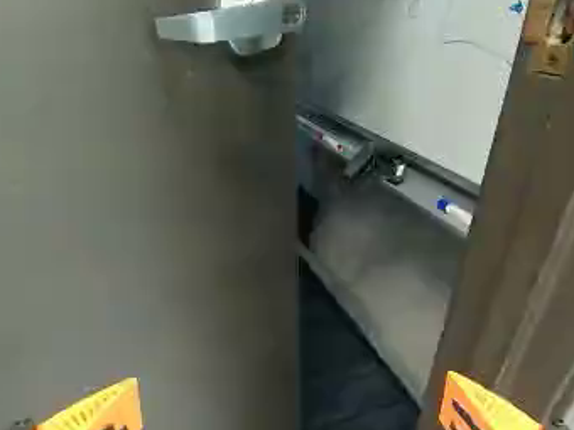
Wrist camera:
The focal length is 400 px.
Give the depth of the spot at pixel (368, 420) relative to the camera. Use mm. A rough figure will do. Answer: 1115 millimetres.
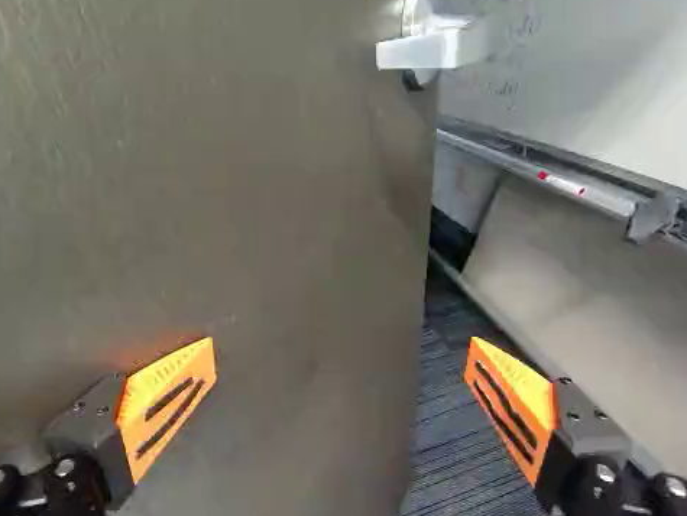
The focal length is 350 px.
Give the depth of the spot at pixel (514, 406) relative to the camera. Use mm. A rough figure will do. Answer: 137 millimetres.
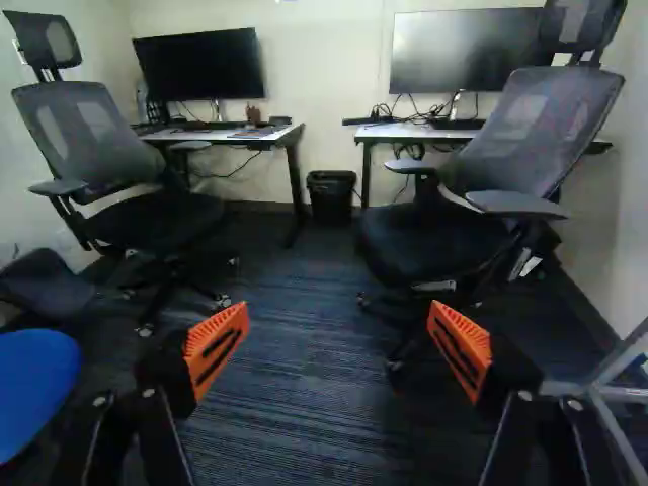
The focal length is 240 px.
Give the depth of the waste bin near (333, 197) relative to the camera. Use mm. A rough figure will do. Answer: 1829 millimetres.
